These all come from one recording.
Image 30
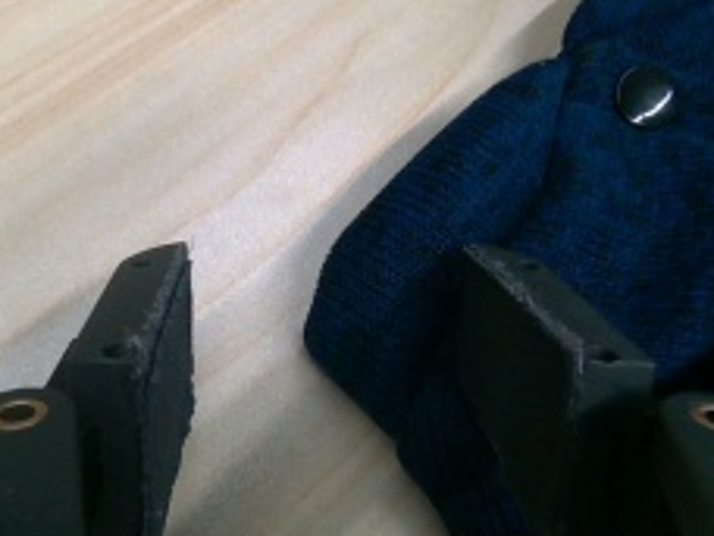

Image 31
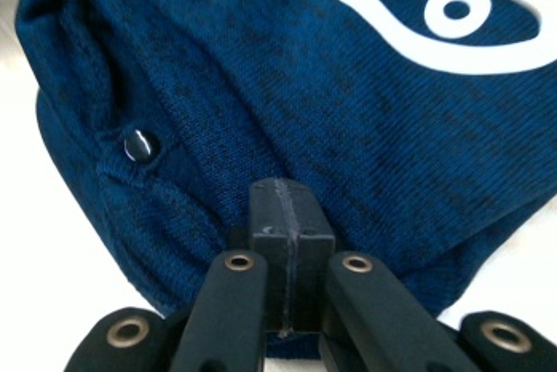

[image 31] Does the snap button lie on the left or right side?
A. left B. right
A

